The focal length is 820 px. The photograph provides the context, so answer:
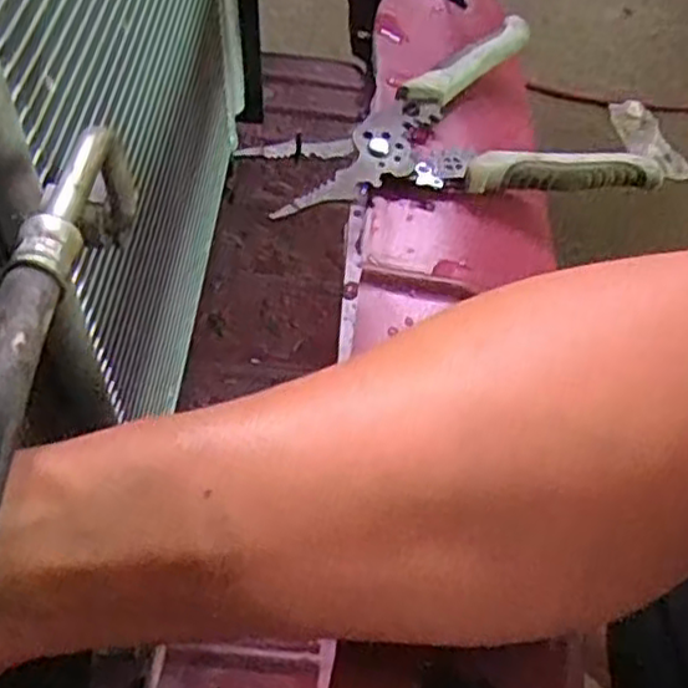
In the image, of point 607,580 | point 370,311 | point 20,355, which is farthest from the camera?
point 370,311

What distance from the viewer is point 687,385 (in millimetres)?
243

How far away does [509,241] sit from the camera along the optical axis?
39.1cm

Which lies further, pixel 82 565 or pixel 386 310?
pixel 386 310

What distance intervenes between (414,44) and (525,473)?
1.026 ft

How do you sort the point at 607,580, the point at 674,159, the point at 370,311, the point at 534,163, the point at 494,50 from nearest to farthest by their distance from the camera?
the point at 607,580, the point at 370,311, the point at 534,163, the point at 494,50, the point at 674,159

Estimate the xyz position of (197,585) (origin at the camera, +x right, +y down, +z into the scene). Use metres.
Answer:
(-0.040, 0.066, 0.228)

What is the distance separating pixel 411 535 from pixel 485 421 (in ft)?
0.128

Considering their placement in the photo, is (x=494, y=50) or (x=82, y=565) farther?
(x=494, y=50)

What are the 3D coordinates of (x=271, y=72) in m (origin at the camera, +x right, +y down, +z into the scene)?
(-0.080, -0.302, 0.902)

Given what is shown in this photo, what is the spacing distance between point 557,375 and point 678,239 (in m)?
1.066

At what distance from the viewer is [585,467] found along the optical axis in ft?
0.773

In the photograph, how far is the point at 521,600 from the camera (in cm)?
24.9

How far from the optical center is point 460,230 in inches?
15.10

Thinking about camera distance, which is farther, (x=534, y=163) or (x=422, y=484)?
(x=534, y=163)

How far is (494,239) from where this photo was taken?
38.9 cm

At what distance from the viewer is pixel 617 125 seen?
4.505ft

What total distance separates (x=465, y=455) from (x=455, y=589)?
0.132 ft

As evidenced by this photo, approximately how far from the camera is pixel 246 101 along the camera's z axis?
767 millimetres

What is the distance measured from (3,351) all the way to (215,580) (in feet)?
0.276

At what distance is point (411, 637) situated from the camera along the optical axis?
0.251 metres

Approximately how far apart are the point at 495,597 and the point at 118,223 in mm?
193

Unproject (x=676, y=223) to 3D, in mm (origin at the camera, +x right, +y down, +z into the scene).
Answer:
(486, -177, 1198)
